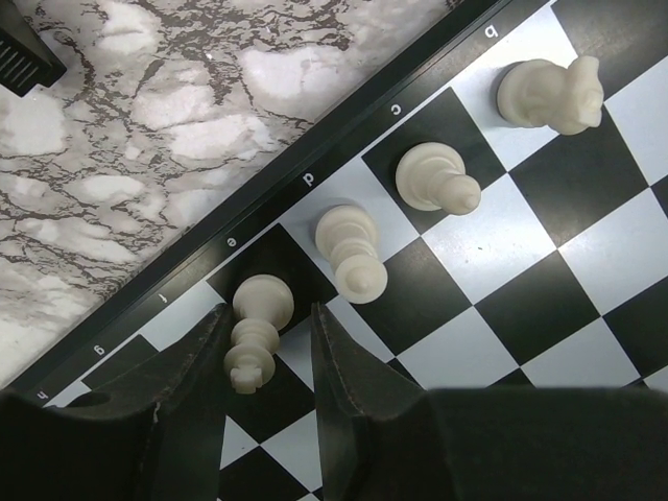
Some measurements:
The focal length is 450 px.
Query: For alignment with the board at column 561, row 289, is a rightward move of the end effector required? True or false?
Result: true
